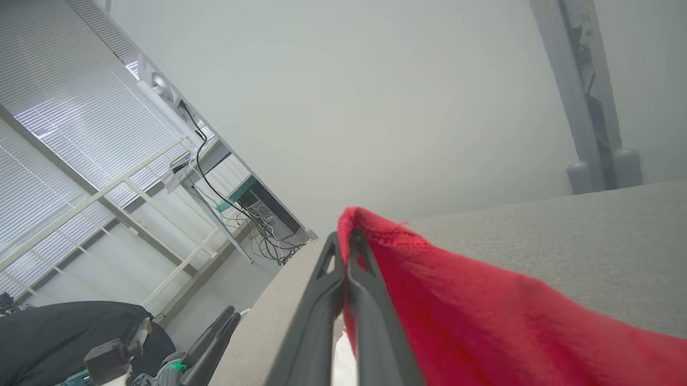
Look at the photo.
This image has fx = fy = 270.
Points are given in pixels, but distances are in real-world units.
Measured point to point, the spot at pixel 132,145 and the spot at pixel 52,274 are 1.211 m apart.
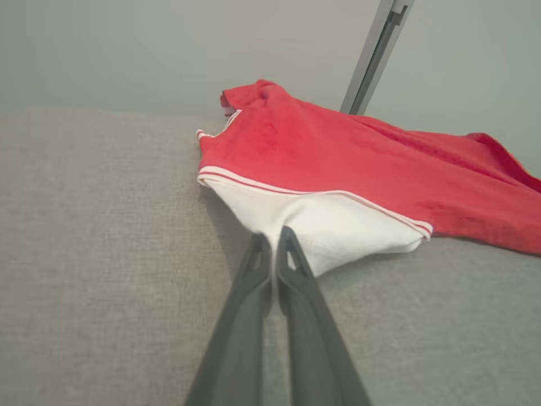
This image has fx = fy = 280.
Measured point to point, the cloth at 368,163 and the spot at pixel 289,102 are 0.097 m apart.
